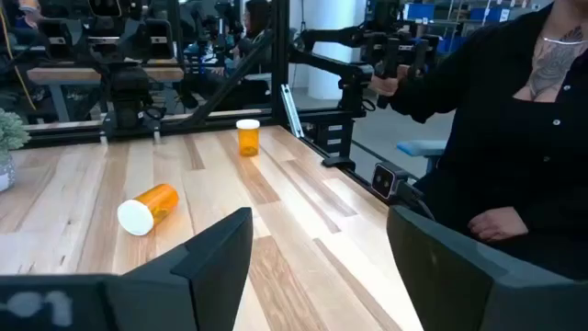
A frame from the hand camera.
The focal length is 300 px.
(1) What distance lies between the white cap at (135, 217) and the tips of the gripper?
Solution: 32.6 cm.
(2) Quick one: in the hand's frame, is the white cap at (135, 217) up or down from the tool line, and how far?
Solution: Down by 12.3 cm.
